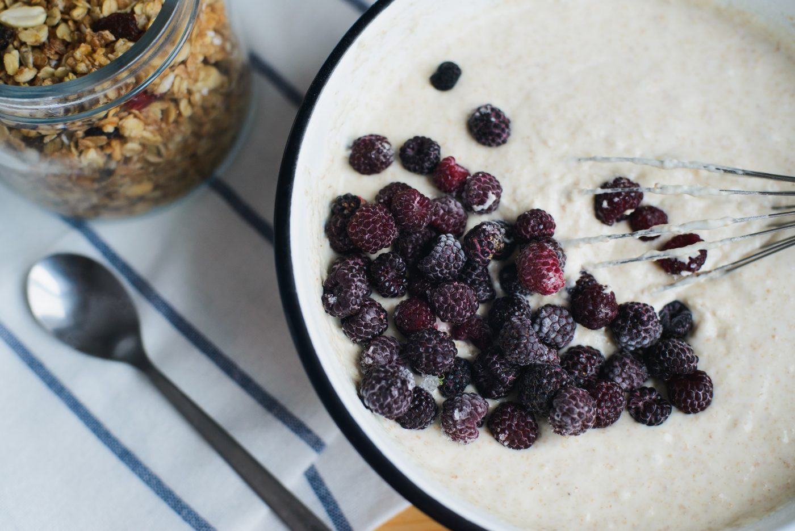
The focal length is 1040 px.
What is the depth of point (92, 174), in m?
0.29
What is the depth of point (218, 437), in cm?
31.3
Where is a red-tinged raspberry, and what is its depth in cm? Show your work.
Pixel: (513, 426)
Opposite edges: (494, 411), (535, 441)
Apparent span = √((535 - 494)² + (441 - 411)²) = 51 px
True span ≈ 1.4 cm
Distance from the camera = focal length · true span / apparent span = 1040 · 1.4 / 51 = 28.5 cm
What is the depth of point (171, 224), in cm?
33.4
